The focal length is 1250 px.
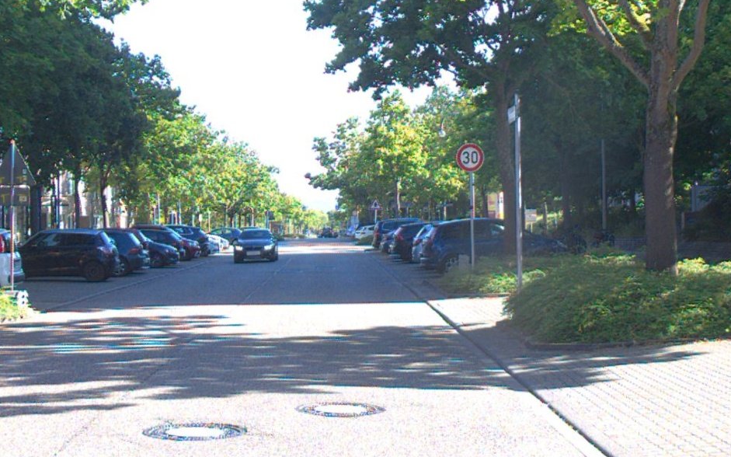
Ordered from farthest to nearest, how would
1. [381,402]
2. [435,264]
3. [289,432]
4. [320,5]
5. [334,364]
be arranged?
[435,264], [320,5], [334,364], [381,402], [289,432]

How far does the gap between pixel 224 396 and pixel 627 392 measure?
3.68 meters

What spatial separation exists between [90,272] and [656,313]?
2447 centimetres

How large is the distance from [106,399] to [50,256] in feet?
85.5

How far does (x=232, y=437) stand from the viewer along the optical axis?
9.40 m

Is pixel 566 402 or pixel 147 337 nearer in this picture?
pixel 566 402

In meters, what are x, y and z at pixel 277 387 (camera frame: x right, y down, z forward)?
(-0.86, 1.47, 12.22)

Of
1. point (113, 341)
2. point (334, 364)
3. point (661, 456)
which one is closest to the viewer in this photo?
point (661, 456)

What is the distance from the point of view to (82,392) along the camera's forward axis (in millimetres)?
11858

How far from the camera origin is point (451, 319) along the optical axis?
21.2m

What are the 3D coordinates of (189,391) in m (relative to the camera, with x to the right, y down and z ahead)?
(-1.67, 1.47, 11.90)

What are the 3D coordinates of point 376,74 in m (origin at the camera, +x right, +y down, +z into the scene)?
(0.30, -4.00, 34.16)

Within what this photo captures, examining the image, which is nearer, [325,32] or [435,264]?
[325,32]

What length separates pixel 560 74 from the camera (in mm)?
32270

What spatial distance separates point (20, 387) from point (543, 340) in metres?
6.49

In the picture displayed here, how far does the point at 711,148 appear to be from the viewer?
133ft

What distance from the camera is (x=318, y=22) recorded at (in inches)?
1203

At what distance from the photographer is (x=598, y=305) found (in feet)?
50.6

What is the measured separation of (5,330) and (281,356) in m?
6.55

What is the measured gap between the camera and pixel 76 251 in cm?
3652

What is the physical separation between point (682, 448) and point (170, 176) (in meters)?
62.4

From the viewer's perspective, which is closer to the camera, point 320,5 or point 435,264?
point 320,5

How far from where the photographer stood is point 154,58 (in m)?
68.3
